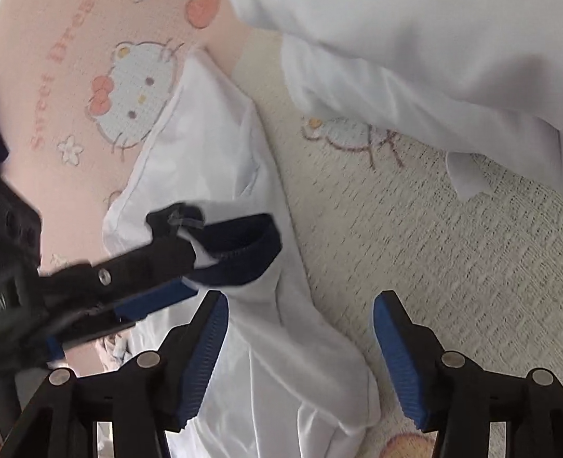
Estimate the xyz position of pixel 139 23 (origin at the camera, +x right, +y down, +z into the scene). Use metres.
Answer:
(-0.236, -0.322, 0.398)

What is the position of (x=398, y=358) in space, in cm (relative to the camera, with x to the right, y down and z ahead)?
(3.4, 4.0, 8.6)

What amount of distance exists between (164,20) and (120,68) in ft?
0.34

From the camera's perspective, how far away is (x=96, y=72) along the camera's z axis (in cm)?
41.4

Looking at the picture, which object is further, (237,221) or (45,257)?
(45,257)

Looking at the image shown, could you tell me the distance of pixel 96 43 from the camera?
0.40 m

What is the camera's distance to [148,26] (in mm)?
403

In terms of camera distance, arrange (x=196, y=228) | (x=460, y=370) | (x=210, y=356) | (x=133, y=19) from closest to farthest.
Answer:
(x=460, y=370) < (x=210, y=356) < (x=196, y=228) < (x=133, y=19)

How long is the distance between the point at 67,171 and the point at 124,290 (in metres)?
0.45

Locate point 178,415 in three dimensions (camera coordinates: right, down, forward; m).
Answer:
(-0.026, 0.046, 0.066)

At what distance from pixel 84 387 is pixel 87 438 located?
1.6 centimetres

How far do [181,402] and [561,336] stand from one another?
134 millimetres

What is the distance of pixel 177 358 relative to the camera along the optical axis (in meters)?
0.08

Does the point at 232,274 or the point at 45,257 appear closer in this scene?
the point at 232,274

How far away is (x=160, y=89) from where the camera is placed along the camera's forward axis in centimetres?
43.7

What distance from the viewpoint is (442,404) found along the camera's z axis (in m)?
0.06

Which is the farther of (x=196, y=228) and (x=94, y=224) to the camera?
(x=94, y=224)

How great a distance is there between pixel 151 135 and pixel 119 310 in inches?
13.66

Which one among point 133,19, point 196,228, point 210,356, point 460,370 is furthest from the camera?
point 133,19

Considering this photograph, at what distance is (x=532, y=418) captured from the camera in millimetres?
47

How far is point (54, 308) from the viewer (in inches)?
4.40

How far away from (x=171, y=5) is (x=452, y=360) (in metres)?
0.55

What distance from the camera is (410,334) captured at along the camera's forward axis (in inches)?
3.45
